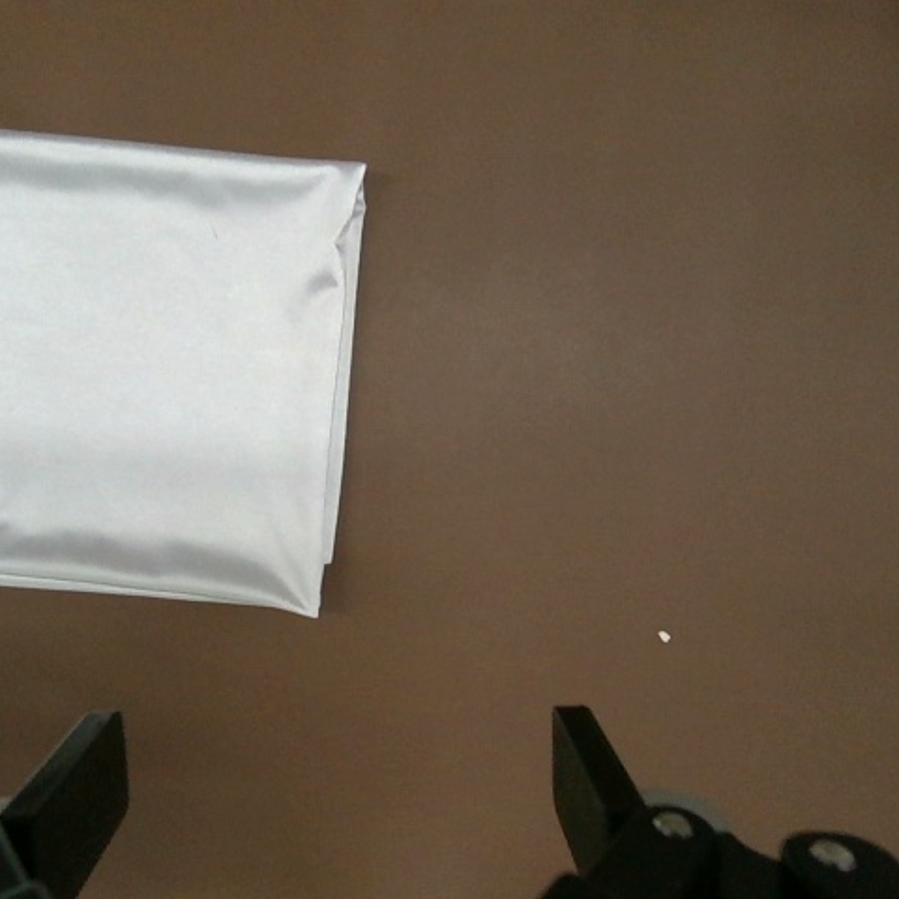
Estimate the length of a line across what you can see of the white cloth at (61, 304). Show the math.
True span ≈ 34.8 cm
Opposite edges: (35, 586), (77, 138)
Apparent span = sqrt((77 - 35)^2 + (586 - 138)^2) = 450 px
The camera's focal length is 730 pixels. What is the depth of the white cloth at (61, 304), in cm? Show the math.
Depth = focal length * true span / apparent span = 730 * 34.8 / 450 = 56.5 cm
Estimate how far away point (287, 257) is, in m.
0.56
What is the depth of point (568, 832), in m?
0.14
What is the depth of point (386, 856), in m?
0.60
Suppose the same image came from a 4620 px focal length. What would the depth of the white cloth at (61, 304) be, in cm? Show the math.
Depth = focal length * true span / apparent span = 4620 * 34.8 / 450 = 357.3 cm
